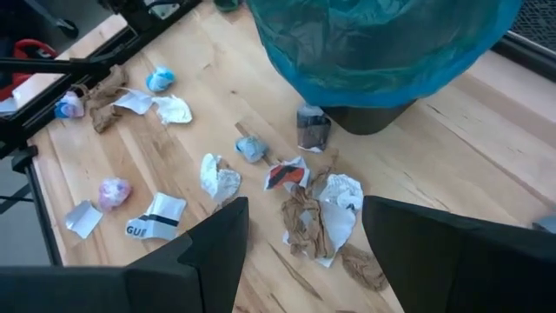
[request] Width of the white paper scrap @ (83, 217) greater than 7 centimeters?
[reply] Nope.
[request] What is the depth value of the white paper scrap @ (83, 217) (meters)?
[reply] 0.475
